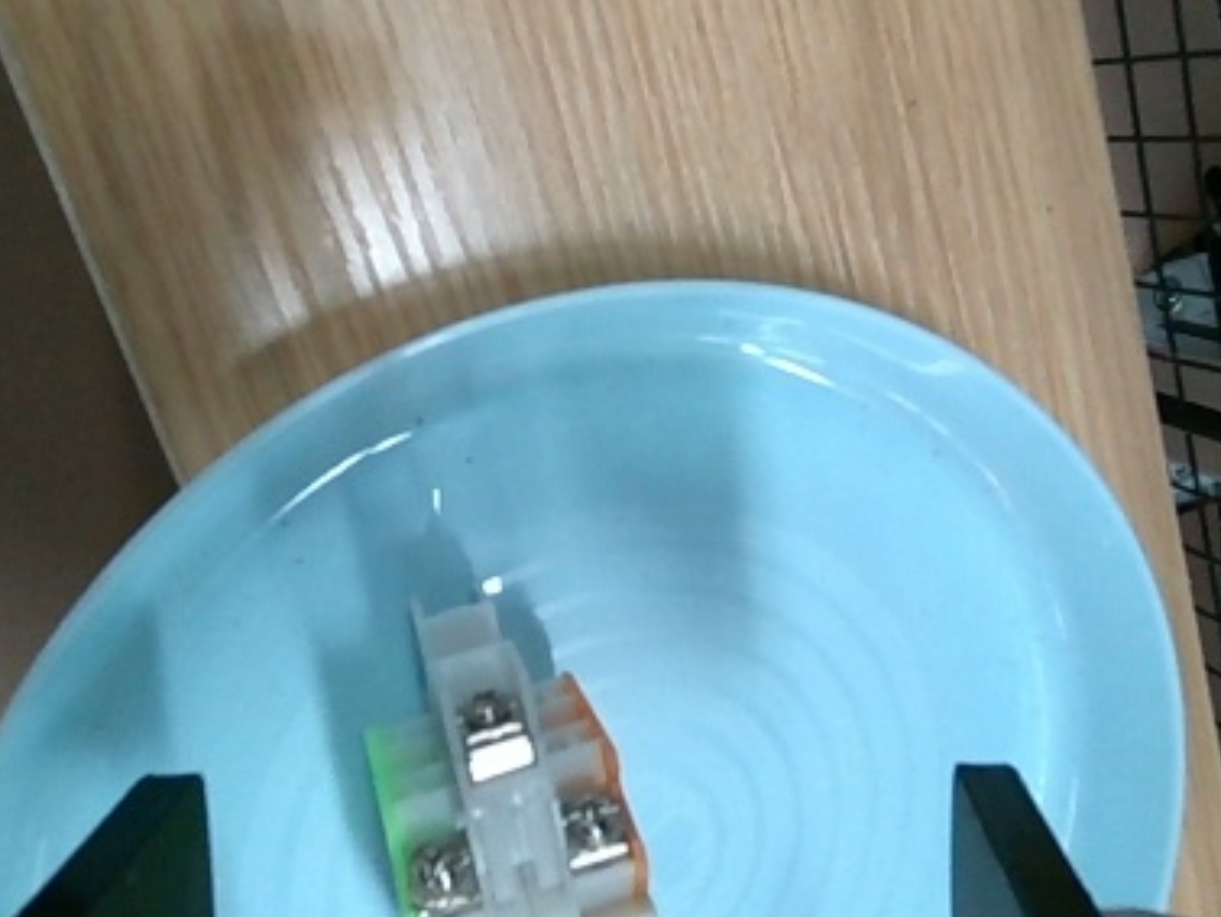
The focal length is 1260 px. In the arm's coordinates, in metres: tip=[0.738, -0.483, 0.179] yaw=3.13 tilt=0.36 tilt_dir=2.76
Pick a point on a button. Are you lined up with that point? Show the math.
Button: pixel (513, 827)
Going straight down, the gripper lands at: (588, 796)
Error right in the image ~ -0.011 m
Error up in the image ~ 0.002 m
Image right, in the arm's axes = (cos(yaw), sin(yaw)) = (cos(3.13), sin(3.13)) = (-1.000, 0.012)
Image up, in the arm's axes = (-sin(yaw), cos(yaw)) = (-0.012, -1.000)
Move = error right * image right + error up * image up = -0.011 * (-1.000, 0.012) + 0.002 * (-0.012, -1.000) = (0.011, -0.002) m
New position = tip + move = (0.738, -0.483) + (0.011, -0.002) = (0.749, -0.485) m
Length of the move = sqrt(0.011**2 + (-0.002)**2) = 0.011 m
Lined up (within 0.02 m)? 0.011 < 0.02, so yes
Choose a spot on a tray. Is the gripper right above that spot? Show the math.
Tray: pixel (853, 601)
Going straight down, the gripper lands at: (588, 796)
Error right in the image ~ 0.052 m
Error up in the image ~ 0.008 m
Image right, in the arm's axes = (cos(yaw), sin(yaw)) = (cos(3.13), sin(3.13)) = (-1.000, 0.012)
Image up, in the arm's axes = (-sin(yaw), cos(yaw)) = (-0.012, -1.000)
Move = error right * image right + error up * image up = 0.052 * (-1.000, 0.012) + 0.008 * (-0.012, -1.000) = (-0.052, -0.007) m
New position = tip + move = (0.738, -0.483) + (-0.052, -0.007) = (0.686, -0.490) m
Length of the move = sqrt((-0.052)**2 + (-0.007)**2) = 0.052 m
Lined up (within 0.02 m)? 0.052 >= 0.02, so no
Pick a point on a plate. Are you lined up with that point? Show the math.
Plate: pixel (918, 565)
Going straight down, the gripper lands at: (588, 796)
Error right in the image ~ 0.063 m
Error up in the image ~ 0.013 m
Image right, in the arm's axes = (cos(yaw), sin(yaw)) = (cos(3.13), sin(3.13)) = (-1.000, 0.012)
Image up, in the arm's axes = (-sin(yaw), cos(yaw)) = (-0.012, -1.000)
Move = error right * image right + error up * image up = 0.063 * (-1.000, 0.012) + 0.013 * (-0.012, -1.000) = (-0.063, -0.012) m
New position = tip + move = (0.738, -0.483) + (-0.063, -0.012) = (0.675, -0.495) m
Length of the move = sqrt((-0.063)**2 + (-0.012)**2) = 0.064 m
Lined up (within 0.02 m)? 0.064 >= 0.02, so no
